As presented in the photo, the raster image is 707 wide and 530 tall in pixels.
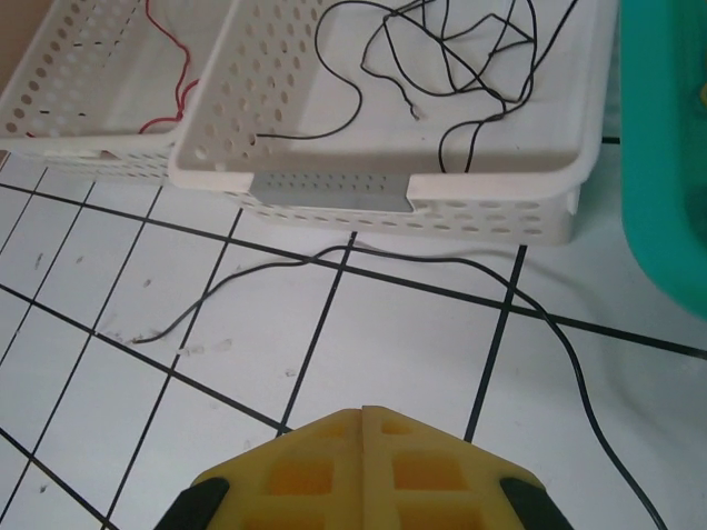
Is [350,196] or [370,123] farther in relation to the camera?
[370,123]

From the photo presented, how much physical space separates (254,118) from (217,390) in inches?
7.04

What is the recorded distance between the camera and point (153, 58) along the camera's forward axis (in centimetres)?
45.5

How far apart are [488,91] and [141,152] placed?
0.22 metres

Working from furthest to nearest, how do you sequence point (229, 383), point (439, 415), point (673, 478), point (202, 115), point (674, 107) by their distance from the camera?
point (229, 383), point (202, 115), point (439, 415), point (673, 478), point (674, 107)

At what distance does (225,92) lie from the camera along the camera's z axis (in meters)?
0.27

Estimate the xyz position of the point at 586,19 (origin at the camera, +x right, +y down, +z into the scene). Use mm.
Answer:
(136, -143, 255)

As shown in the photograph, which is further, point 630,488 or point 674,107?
point 630,488

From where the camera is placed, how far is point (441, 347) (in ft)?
0.75

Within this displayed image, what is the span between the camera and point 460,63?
0.28m

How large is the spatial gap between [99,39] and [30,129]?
0.388ft

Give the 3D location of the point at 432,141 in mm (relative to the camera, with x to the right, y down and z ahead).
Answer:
(49, -76, 271)

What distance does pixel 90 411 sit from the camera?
0.32m

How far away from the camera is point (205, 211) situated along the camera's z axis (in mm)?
341

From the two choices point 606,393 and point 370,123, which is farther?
point 370,123

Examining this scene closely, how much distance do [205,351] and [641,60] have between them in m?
0.27

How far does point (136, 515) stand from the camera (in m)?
0.27

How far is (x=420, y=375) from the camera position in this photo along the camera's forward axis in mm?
227

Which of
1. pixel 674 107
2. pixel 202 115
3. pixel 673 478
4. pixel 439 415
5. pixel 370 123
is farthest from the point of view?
pixel 370 123

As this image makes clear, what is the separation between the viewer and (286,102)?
31.5 cm

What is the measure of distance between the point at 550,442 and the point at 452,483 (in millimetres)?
149

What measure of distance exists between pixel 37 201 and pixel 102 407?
26.8 centimetres

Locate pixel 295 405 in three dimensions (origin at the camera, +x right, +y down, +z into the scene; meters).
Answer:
(-0.033, 0.081, 0.251)
